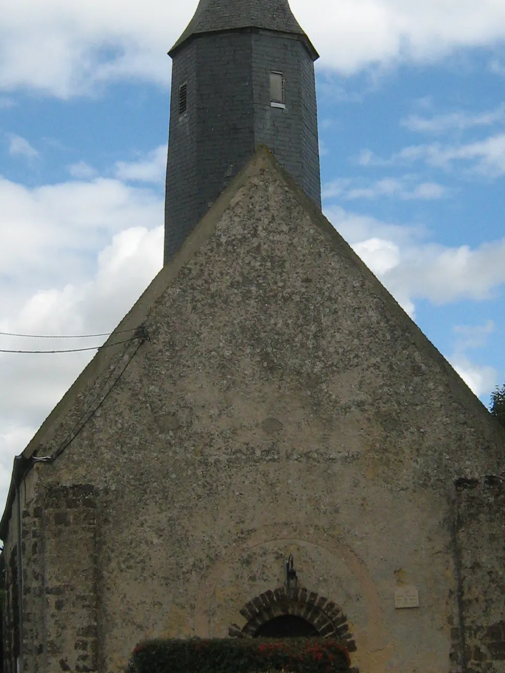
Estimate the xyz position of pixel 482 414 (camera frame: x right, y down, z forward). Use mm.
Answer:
(3498, 1180, 19474)

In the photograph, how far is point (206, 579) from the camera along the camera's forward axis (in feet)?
61.4

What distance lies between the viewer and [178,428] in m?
19.2

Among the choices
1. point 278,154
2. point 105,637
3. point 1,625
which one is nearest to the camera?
point 105,637

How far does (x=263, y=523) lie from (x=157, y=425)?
2.12 metres

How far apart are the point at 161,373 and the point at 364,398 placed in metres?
3.11

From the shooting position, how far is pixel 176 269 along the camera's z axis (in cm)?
1995

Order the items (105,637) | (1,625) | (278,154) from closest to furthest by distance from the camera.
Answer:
1. (105,637)
2. (278,154)
3. (1,625)

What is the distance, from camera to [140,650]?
1566 centimetres

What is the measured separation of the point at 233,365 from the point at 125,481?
2388 millimetres

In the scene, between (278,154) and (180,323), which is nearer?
(180,323)

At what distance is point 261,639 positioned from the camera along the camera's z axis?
15326 millimetres

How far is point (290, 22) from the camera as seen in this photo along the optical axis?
24.8 metres

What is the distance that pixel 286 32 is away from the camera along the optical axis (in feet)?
80.4

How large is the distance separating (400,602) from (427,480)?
1.82m

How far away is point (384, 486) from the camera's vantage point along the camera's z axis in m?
19.1

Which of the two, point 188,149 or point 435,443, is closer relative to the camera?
point 435,443

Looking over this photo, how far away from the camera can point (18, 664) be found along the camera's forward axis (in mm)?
19927

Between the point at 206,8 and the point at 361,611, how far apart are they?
12.6 metres

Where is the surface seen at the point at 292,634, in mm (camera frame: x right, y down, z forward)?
(581, 4282, 18787)

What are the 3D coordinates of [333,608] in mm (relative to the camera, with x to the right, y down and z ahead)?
(1168, 3907, 18725)

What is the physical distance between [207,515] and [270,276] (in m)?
3.82
